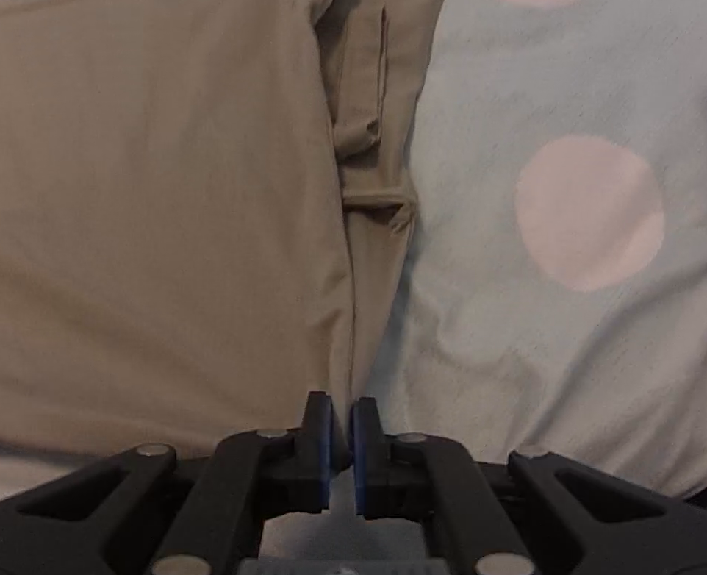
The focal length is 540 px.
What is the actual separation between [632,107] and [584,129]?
0.107 feet

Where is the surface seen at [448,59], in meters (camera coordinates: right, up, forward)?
(0.044, 0.104, 0.234)

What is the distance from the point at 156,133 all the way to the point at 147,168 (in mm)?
18

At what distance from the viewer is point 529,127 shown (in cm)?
22.2

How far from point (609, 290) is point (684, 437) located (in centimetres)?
6.7

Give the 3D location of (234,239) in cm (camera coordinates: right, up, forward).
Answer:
(-4.6, 1.8, 20.8)

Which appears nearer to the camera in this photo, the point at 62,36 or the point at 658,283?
the point at 658,283

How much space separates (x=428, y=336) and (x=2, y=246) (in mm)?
185

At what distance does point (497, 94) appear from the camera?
0.228 metres

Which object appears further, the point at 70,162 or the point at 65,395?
the point at 70,162

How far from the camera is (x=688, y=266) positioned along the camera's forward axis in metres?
0.202

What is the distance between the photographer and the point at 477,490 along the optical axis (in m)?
0.077

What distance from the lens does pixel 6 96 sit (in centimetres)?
23.7

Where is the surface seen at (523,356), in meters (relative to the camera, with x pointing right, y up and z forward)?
(0.062, -0.025, 0.193)

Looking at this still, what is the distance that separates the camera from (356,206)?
208 millimetres

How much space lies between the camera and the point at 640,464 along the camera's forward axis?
0.593 ft

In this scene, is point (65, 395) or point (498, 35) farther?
point (498, 35)

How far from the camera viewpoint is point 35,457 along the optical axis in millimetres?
186

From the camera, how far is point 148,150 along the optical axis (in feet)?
0.732

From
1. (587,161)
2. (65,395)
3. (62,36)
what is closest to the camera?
(65,395)

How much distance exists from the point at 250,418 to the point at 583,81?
205mm

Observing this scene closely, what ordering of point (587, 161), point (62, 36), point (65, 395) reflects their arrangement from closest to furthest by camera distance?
1. point (65, 395)
2. point (587, 161)
3. point (62, 36)

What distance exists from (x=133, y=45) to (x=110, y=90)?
0.095ft
